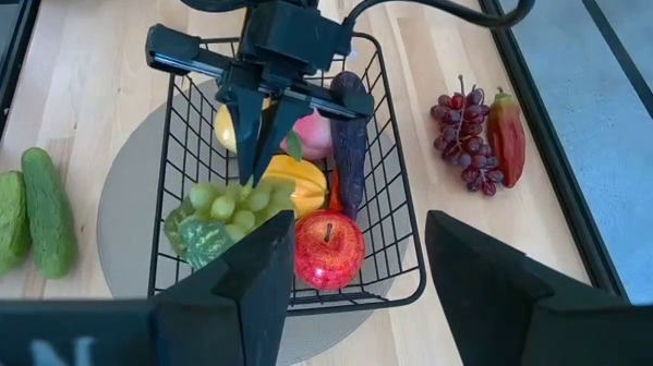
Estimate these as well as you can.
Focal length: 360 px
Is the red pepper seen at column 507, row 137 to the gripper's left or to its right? Right.
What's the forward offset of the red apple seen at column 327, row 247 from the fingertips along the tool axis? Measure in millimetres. 198mm.
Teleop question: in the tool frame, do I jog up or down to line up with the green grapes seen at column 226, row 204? Down.
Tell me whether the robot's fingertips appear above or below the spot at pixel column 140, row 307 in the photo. Above.
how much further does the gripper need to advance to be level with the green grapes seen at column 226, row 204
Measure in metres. 0.140m.
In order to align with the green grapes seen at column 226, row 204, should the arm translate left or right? Left.
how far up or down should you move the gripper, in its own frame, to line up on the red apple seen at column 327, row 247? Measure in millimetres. Down: 135mm.
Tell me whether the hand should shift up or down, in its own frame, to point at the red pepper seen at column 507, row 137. Down.
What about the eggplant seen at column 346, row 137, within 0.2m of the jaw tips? No.
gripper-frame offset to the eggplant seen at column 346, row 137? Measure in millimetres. Right: 18mm, down: 47mm and forward: 277mm.
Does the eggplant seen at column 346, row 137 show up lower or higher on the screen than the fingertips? Higher.
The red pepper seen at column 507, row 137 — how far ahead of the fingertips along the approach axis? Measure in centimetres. 34.6cm.
